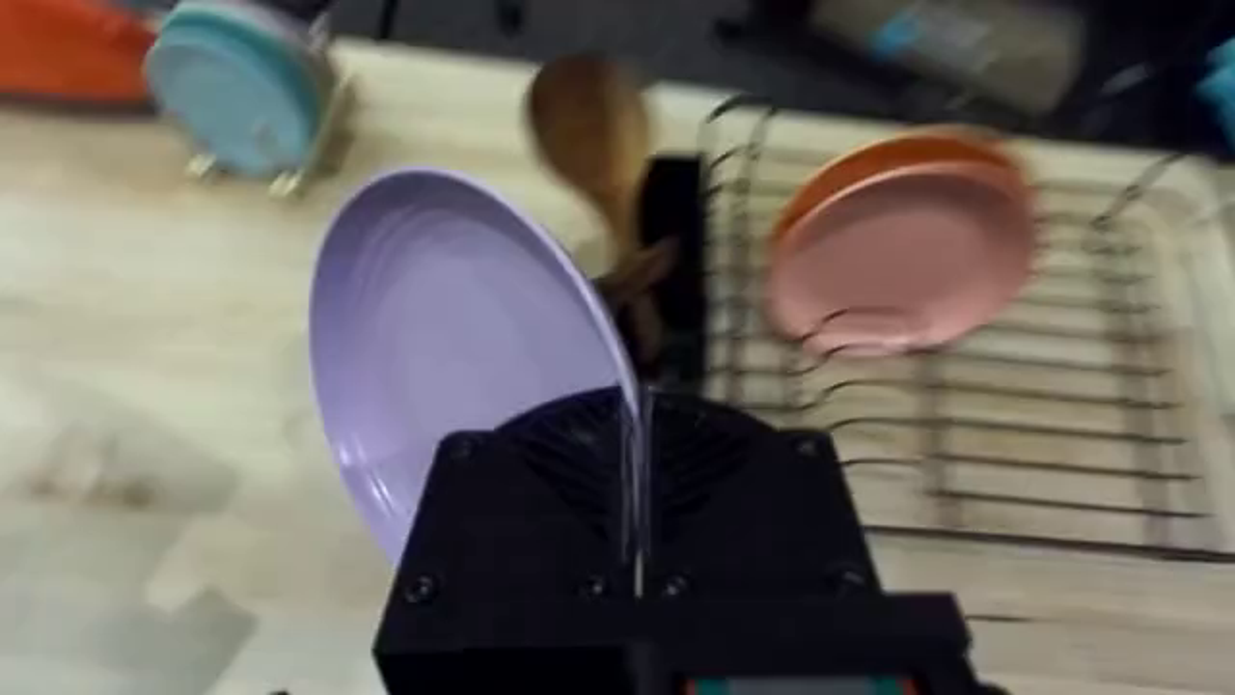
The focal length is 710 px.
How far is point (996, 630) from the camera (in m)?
0.476
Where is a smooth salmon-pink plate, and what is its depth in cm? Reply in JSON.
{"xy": [902, 261], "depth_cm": 48.9}
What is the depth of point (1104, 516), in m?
0.514
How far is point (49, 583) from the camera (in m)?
0.440
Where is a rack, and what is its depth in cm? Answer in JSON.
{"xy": [1017, 435], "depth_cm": 53.4}
